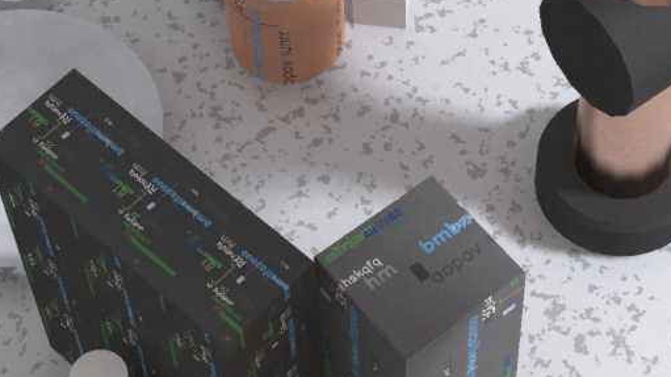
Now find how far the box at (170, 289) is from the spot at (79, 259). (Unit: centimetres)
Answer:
8.2
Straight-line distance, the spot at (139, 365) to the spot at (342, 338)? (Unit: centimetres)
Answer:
12.4
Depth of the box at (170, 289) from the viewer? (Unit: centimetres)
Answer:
99.1
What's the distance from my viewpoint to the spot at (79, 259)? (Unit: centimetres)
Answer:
105.4
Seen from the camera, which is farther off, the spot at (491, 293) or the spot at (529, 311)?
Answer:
spot at (529, 311)
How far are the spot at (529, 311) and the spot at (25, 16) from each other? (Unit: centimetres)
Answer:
37.9
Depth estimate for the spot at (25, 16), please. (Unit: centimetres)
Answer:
133.1
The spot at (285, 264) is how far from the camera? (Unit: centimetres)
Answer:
99.6
